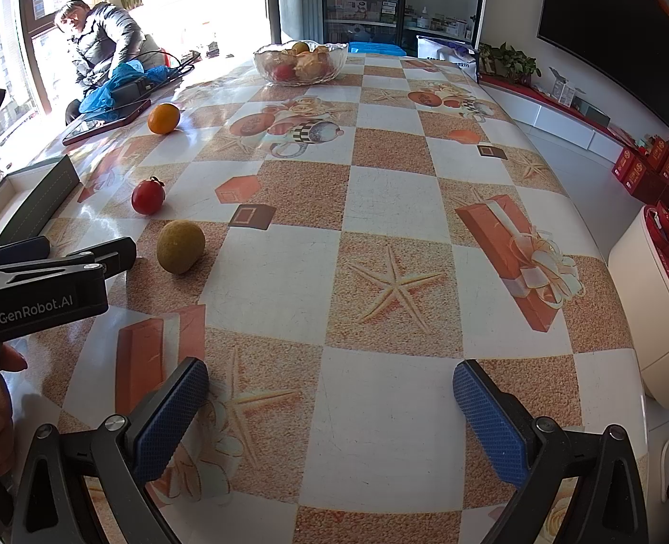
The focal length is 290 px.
What's the range from the camera to the tomato at (148,195), in cm?
roughly 15.5 centimetres
distance camera the spot at (366,230)
Report lengths in cm.
roughly 15.7 centimetres
I wonder if the yellow-green fruit at (181,246) is further away from the camera than the spot at (208,514). Write 1 for yes and 0 for no.
1
Guess how far the spot at (136,307) is from the lens. Report lengths in cm.
roughly 12.6 centimetres
Could you estimate how far the spot at (78,231) is from the camera, in cm?
roughly 16.0 centimetres
Which is farther out, the spot at (291,336) or the spot at (290,102)?
the spot at (290,102)
